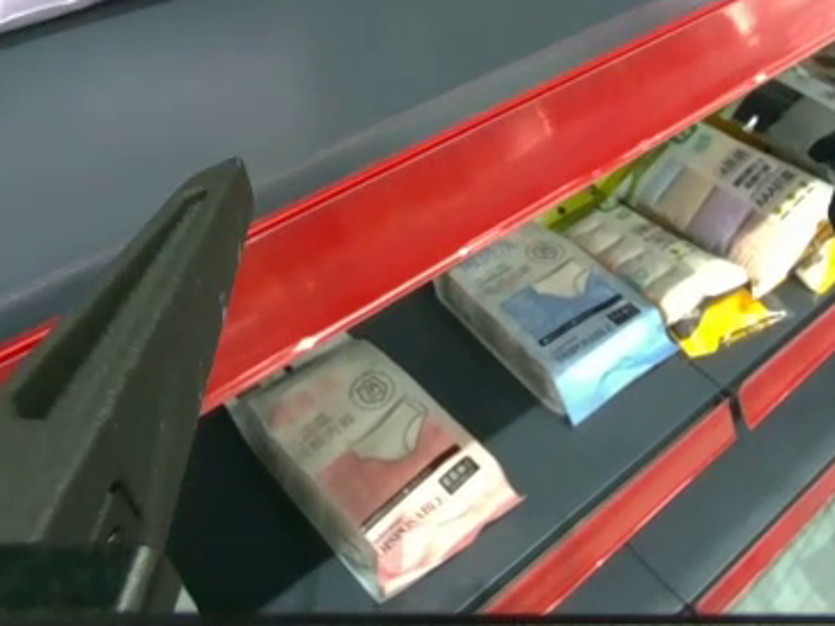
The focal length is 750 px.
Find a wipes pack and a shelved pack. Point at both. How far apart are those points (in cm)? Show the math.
Wipes pack: at (560, 317), depth ≈ 65.4 cm
Shelved pack: at (391, 478), depth ≈ 55.1 cm
Offset across the image ≈ 17.1 cm
Depth offset = 65.4 - 55.1 = 10.3 cm
Straight-line distance = sqrt(offset across the image^2 + depth offset^2) = sqrt(17.1^2 + 10.3^2) = 20.0 cm
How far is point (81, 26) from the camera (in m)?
0.277
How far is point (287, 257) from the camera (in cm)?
20.6
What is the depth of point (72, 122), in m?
0.233
